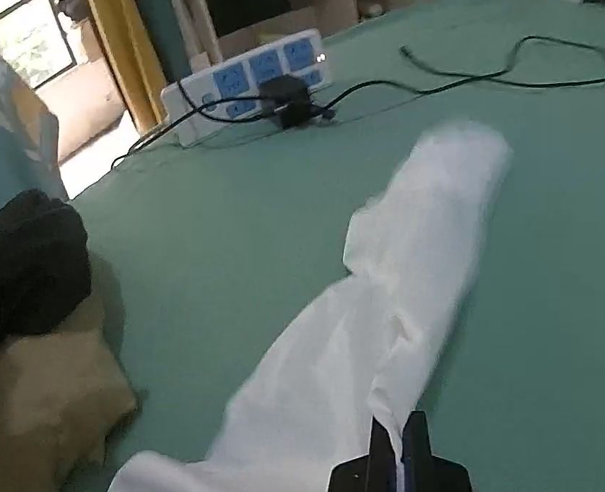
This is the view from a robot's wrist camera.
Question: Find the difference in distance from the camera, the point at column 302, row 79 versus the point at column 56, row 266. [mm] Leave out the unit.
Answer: 260

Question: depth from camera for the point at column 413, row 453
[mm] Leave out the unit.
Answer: 89

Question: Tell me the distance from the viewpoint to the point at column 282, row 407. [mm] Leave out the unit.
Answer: 168

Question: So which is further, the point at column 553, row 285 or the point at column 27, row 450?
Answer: point at column 553, row 285

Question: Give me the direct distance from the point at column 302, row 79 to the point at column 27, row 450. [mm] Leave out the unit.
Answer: 431

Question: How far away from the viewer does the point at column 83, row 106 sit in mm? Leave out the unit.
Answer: 2448

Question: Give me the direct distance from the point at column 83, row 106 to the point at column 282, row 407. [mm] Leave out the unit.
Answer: 2835

